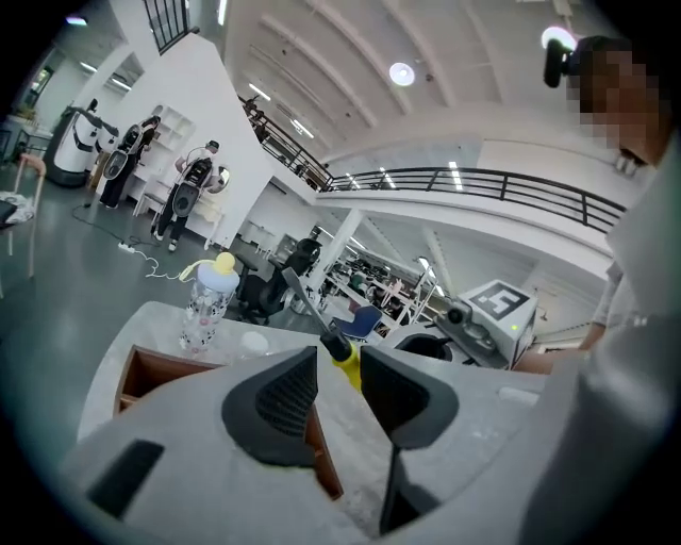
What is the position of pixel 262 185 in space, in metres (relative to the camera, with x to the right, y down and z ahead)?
(-1.721, -1.814, 3.097)

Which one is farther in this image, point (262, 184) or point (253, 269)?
point (262, 184)

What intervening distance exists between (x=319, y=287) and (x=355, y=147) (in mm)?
4502

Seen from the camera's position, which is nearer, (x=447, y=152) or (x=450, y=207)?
(x=450, y=207)

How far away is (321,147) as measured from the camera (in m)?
5.261

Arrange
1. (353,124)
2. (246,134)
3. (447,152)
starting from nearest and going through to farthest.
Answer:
(246,134) < (447,152) < (353,124)

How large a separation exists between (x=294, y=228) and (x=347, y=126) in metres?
4.173

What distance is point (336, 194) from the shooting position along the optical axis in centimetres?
431.9

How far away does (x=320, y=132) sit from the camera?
15.961 ft

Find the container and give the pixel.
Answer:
(161, 373)

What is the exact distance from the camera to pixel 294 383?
0.073 m

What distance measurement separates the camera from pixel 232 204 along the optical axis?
2851 mm

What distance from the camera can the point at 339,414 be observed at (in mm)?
350

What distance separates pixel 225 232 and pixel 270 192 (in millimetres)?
2475

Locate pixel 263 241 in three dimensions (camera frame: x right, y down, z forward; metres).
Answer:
(-2.587, -0.912, 5.028)

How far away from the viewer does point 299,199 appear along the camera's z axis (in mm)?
5225

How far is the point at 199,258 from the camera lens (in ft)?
6.859

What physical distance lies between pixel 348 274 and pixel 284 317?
1669 mm
